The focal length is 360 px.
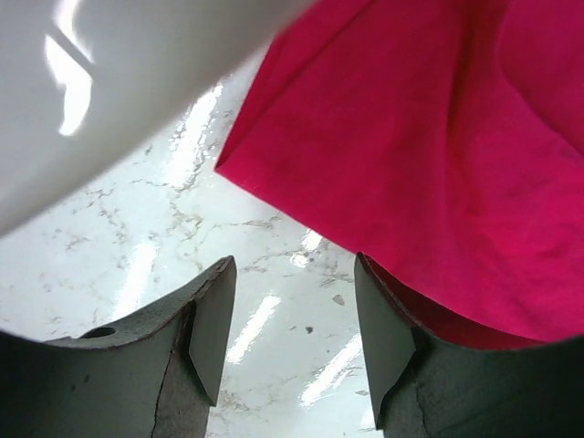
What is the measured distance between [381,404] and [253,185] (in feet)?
0.418

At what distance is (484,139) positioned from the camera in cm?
18.1

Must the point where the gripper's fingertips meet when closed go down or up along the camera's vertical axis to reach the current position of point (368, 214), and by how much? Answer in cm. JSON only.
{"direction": "up", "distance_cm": 2.2}

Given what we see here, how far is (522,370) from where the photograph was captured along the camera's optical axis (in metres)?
0.044

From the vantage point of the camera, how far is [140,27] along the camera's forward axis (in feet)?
0.522

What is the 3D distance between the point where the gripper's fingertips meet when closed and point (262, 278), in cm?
8.6

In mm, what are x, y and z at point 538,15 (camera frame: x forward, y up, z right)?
(154, 89, 105)

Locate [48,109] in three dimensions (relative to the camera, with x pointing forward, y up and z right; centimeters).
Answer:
(17.8, 5.6, -12.5)

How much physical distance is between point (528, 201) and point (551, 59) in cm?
7.3

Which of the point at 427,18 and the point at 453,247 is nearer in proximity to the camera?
the point at 427,18

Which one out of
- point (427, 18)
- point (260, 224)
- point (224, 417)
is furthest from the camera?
point (224, 417)

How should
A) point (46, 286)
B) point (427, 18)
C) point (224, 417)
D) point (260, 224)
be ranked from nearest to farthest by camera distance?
point (427, 18) → point (260, 224) → point (46, 286) → point (224, 417)

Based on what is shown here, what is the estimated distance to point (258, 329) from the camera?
10.02 inches

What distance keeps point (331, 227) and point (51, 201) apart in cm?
16.2

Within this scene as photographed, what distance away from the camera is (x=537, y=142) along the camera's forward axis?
0.594ft

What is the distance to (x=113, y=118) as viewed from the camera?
18.0 centimetres

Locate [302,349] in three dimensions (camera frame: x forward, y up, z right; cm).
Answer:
(26.4, -9.5, 0.4)

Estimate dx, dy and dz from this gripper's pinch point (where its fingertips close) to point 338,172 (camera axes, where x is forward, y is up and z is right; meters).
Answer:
(0.042, 0.044, 0.024)

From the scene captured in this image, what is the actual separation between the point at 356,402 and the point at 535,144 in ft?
0.770

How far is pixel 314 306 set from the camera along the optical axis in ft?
0.795

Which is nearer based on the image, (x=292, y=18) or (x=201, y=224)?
(x=292, y=18)

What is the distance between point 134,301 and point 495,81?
0.819ft

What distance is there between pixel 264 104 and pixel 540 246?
182mm

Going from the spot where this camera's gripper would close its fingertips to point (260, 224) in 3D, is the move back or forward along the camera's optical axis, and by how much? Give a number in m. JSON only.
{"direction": "forward", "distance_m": 0.061}

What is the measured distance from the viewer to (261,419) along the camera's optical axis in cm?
31.1

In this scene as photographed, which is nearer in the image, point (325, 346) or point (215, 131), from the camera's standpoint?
point (215, 131)

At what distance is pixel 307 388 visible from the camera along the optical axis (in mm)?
287
